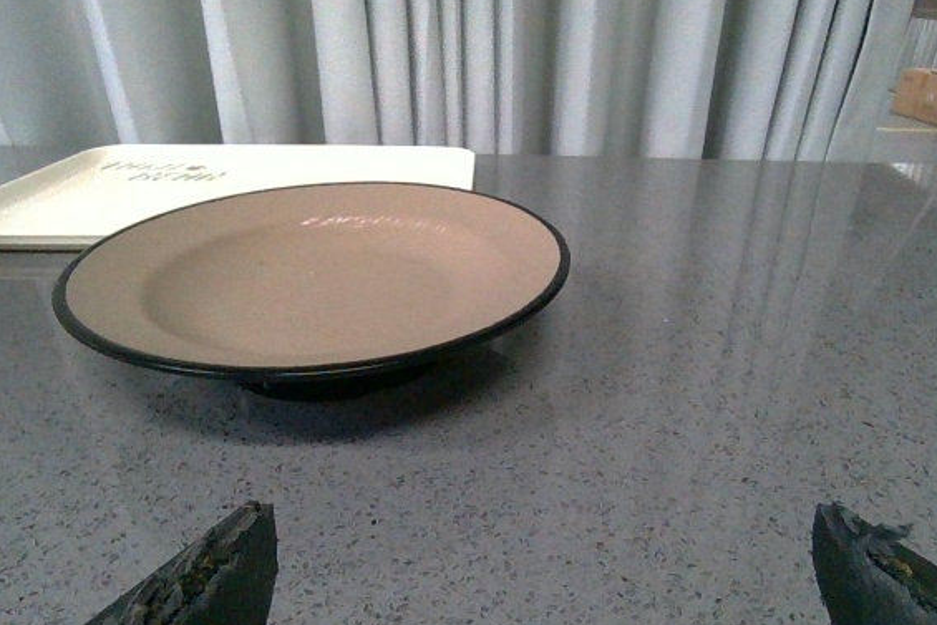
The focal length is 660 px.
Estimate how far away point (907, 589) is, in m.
0.080
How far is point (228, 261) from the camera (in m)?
0.350
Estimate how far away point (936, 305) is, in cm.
37.6
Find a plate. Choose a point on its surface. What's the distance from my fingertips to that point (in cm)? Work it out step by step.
Where the fingertips would meet: at (528, 522), depth ≈ 10.0 cm
Plate: at (319, 282), depth ≈ 35.0 cm
Forward = object depth − fingertip depth = 35.0 − 10.0 = 25.0 cm
Right of the fingertips ≈ -9.1 cm
Down from the fingertips ≈ -7.1 cm
Distance = √(forward² + right² + down²) = √(25.0² + (-9.1)² + (-7.1)²) = 27.5 cm
